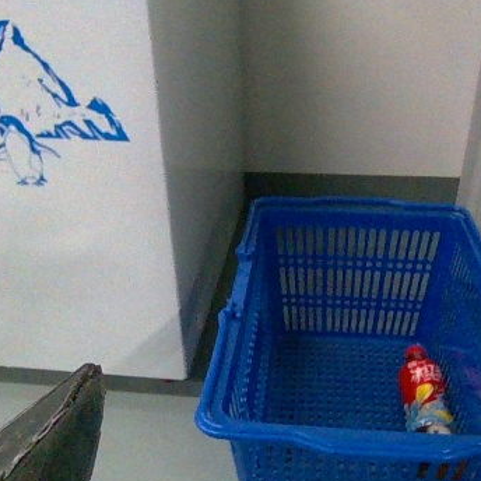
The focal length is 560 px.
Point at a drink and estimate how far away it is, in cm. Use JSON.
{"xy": [424, 390], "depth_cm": 71.6}
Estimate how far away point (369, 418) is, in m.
0.769
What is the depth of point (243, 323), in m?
0.622
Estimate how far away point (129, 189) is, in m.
0.603
